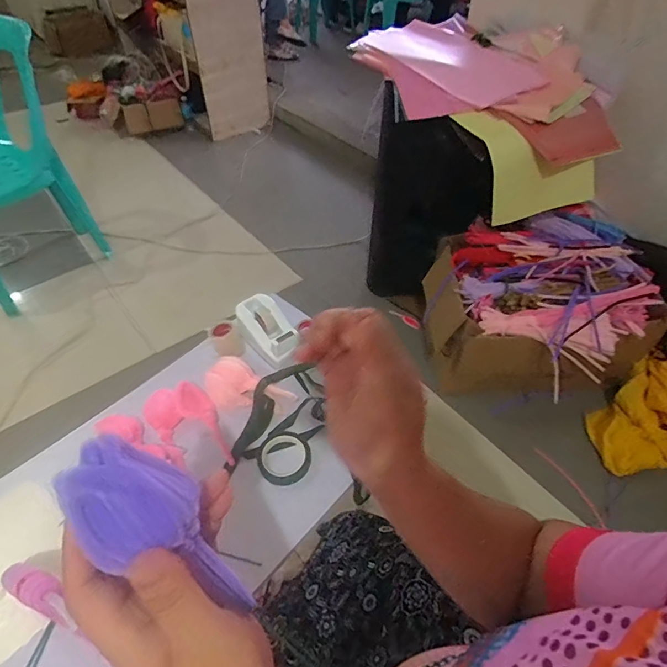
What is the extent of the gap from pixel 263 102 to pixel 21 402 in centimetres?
186.3

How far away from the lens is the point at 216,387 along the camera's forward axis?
52.1 centimetres

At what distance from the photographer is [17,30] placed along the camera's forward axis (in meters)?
1.275

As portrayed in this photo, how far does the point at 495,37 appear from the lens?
1187mm

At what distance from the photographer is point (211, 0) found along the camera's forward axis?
1.886 m

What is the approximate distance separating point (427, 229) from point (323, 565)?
3.469 ft

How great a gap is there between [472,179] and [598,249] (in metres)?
0.350

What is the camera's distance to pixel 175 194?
199.8cm

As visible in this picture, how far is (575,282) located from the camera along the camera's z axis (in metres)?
1.086

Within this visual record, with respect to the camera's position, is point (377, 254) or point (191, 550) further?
point (377, 254)

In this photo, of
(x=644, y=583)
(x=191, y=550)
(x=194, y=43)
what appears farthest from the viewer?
(x=194, y=43)

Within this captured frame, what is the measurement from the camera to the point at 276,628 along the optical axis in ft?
1.961

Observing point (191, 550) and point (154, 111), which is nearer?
point (191, 550)

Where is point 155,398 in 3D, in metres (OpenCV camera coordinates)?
(-0.215, 0.079, 0.534)

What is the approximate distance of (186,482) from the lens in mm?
229

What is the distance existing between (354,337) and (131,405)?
0.491 meters

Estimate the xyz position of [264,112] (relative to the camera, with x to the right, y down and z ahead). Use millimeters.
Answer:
(-375, -1193, 2381)

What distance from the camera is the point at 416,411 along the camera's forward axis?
0.272 metres

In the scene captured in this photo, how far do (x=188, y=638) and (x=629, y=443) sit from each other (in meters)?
1.232

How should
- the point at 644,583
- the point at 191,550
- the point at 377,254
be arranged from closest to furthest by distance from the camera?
the point at 191,550 → the point at 644,583 → the point at 377,254

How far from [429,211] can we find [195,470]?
3.594 feet

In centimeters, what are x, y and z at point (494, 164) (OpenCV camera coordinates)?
(37.5, -39.4, 102.5)
